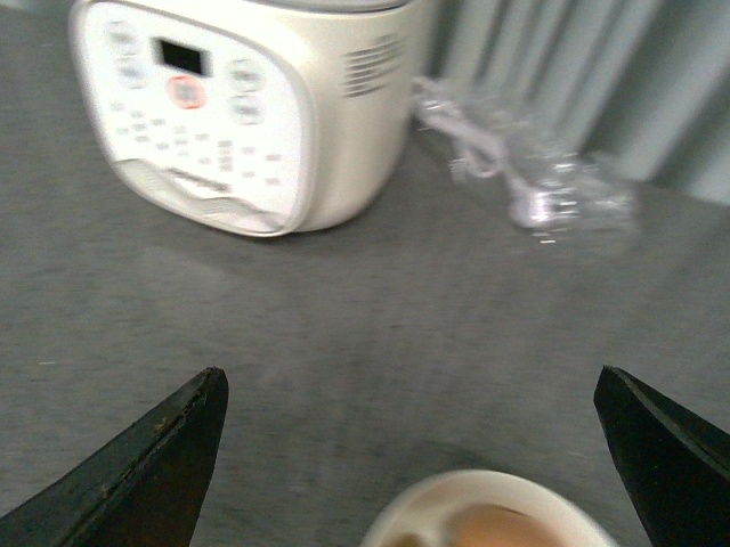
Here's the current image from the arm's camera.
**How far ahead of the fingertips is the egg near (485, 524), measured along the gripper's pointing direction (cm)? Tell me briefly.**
Approximately 3.6 cm.

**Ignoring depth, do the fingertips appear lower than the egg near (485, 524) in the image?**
No.

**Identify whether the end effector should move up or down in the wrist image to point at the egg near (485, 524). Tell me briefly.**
The gripper should go down.

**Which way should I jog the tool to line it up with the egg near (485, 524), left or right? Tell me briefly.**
The egg near (485, 524)? right.

